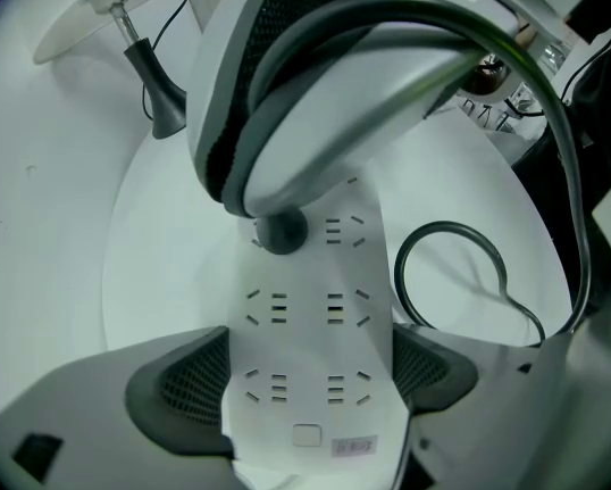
Input: Which is closer: the spot at pixel (182, 168), the plug at (281, 232)? Reply in plain English.
Output: The plug at (281, 232), I think.
Input: Which is closer: the spot at pixel (158, 189), the power strip at (304, 295)? Reply in plain English.
Output: The power strip at (304, 295), I think.
Input: Which is closer: the spot at pixel (252, 280), the spot at pixel (423, 177)? Reply in plain English.
Output: The spot at pixel (252, 280), I think.
Input: Which is closer: the spot at pixel (315, 118), the spot at pixel (273, 357)? Reply in plain English.
Output: The spot at pixel (315, 118), I think.
